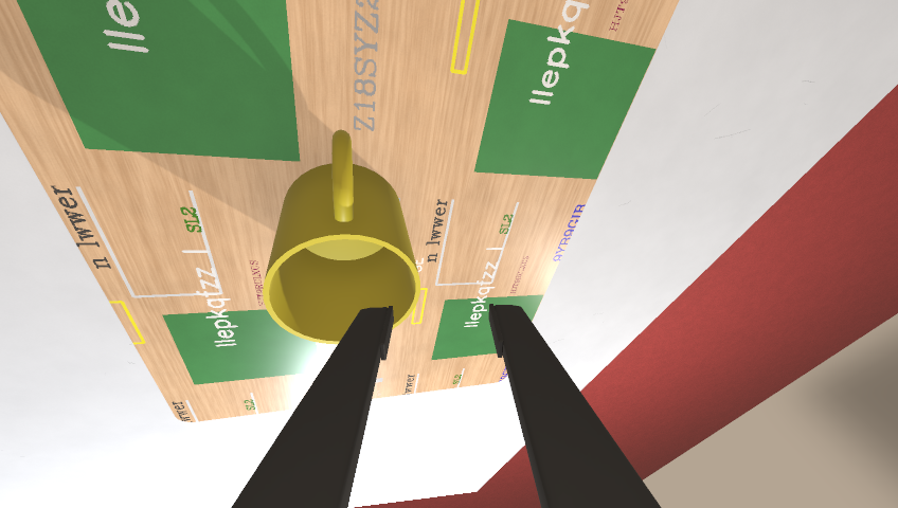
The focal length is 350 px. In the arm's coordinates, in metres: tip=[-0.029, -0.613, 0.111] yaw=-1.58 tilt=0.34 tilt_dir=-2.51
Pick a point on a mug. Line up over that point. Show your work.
Mug: pixel (341, 267)
Spot straight below the gripper: (382, 116)
Offset right in the image ≈ -0.047 m
Offset up in the image ≈ -0.109 m
Image right, in the arm's axes = (cos(yaw), sin(yaw)) = (cos(-1.58), sin(-1.58)) = (-0.009, -1.000)
Image up, in the arm's axes = (-sin(yaw), cos(yaw)) = (1.000, -0.009)
Move = offset right × image right + offset up × image up = -0.047 × (-0.009, -1.000) + (-0.109) × (1.000, -0.009) = (-0.109, 0.048) m
Target = tip + move = (-0.029, -0.613) + (-0.109, 0.048) = (-0.138, -0.565) m
Distance to move = √((-0.109)² + 0.048²) = 0.119 m
Lined up before the move (within 0.02 m)? 0.119 ≥ 0.02, so no
